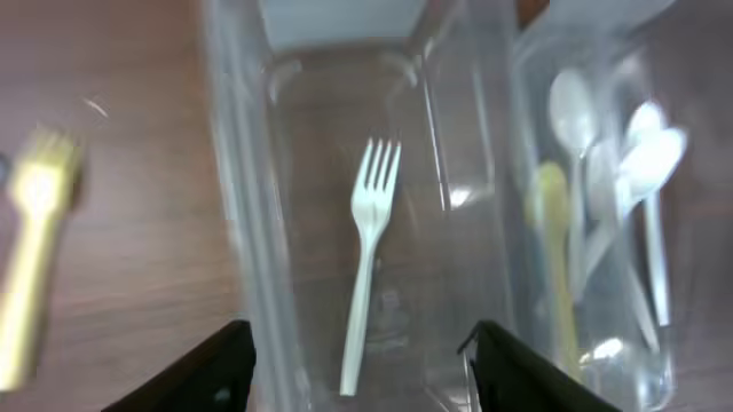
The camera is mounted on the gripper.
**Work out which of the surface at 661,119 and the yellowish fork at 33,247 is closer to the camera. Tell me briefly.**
The yellowish fork at 33,247, by the look of it.

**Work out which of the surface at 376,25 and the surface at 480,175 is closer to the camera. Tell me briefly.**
The surface at 376,25, by the look of it.

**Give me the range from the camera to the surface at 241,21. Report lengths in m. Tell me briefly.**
Roughly 0.240 metres from the viewpoint.

